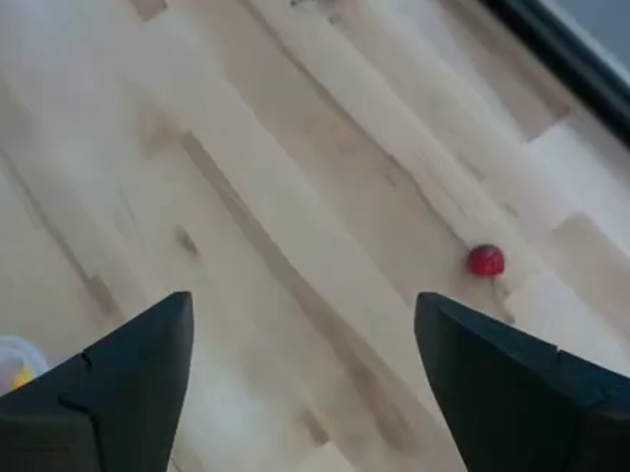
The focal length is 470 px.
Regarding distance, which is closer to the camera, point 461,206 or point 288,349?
point 288,349

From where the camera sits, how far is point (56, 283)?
299mm

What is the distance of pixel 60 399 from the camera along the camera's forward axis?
56 millimetres

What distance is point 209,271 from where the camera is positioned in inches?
12.01

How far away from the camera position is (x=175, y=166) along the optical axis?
1.051ft

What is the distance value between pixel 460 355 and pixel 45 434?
7.1cm

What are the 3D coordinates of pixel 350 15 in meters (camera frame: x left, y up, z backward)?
(-0.026, 0.166, -0.350)

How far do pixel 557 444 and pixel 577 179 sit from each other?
302 millimetres

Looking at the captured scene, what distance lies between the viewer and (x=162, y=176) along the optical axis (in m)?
0.318

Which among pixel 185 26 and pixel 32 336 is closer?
pixel 32 336

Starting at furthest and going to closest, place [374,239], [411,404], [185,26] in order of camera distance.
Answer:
1. [185,26]
2. [374,239]
3. [411,404]

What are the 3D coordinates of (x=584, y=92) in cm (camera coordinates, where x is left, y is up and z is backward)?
(-18.4, 9.9, -33.2)

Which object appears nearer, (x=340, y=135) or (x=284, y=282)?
(x=284, y=282)

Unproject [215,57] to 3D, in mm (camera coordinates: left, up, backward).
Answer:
(74, 133, -340)

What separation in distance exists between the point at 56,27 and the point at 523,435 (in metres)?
0.405

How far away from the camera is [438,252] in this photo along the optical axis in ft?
1.025

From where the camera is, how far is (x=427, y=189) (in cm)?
32.1

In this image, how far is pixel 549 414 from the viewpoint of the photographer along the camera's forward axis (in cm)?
6.8

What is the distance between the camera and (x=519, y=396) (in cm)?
7.4

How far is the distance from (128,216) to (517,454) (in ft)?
0.949

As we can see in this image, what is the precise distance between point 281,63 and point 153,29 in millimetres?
103

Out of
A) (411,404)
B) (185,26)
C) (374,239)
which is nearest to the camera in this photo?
(411,404)

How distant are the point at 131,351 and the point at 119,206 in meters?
0.266
